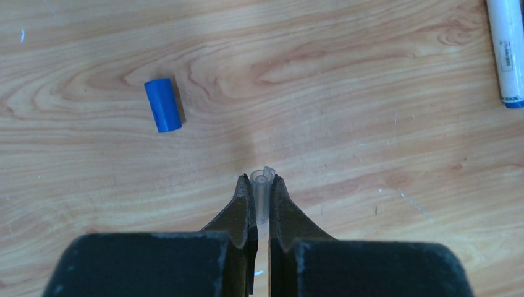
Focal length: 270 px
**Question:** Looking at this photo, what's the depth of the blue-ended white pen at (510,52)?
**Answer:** It's roughly 17.4 centimetres from the lens.

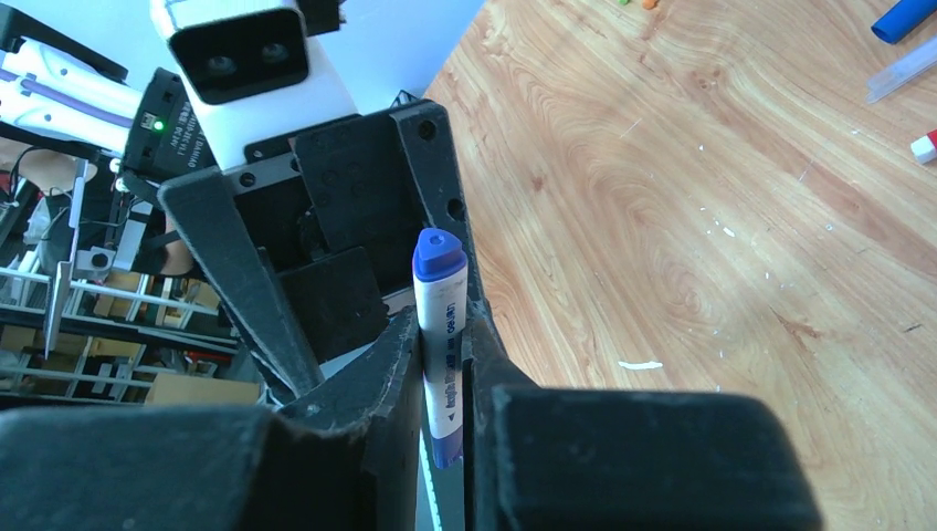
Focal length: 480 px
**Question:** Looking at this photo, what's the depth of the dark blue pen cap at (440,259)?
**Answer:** It's roughly 10.8 centimetres from the lens.

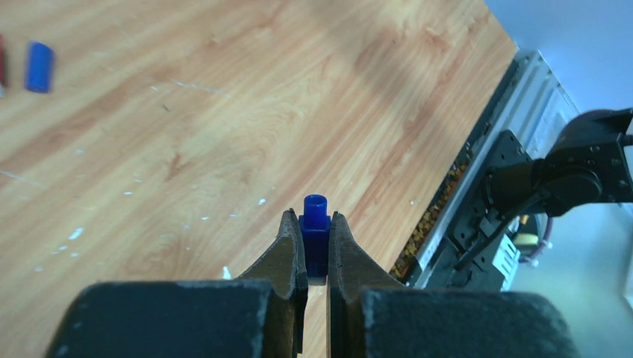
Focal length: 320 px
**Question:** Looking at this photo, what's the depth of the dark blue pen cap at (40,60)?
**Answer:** It's roughly 20.5 centimetres from the lens.

